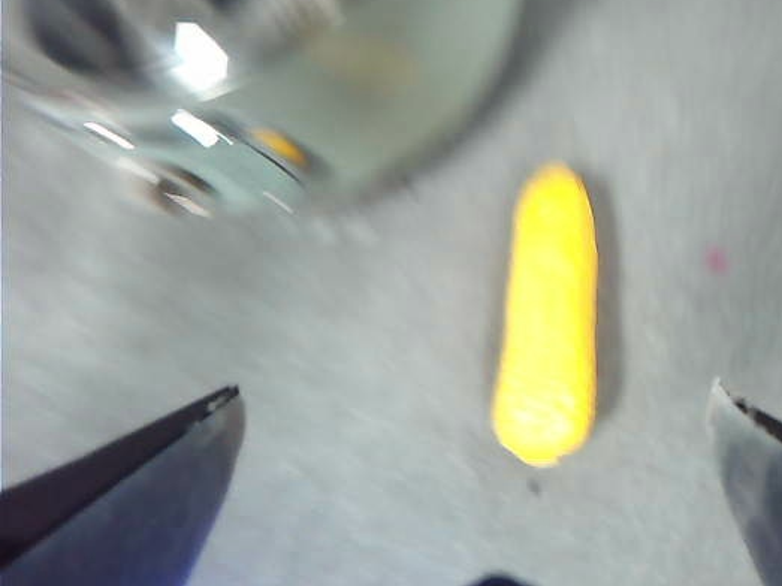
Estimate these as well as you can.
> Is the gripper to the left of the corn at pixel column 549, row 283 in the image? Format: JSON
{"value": true}
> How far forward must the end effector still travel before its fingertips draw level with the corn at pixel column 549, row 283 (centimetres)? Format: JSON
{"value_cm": 17.2}
